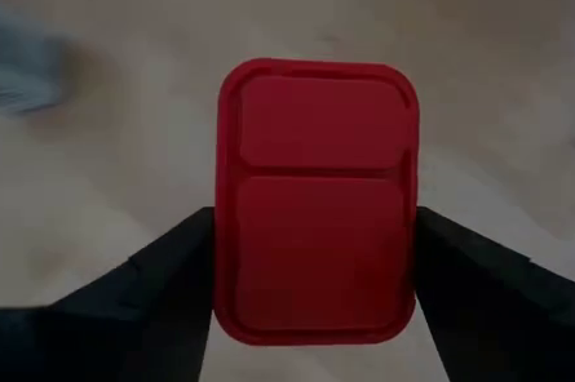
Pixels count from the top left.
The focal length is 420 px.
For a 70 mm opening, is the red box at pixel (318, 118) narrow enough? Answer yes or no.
Yes.
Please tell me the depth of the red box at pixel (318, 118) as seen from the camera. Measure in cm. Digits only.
9.3
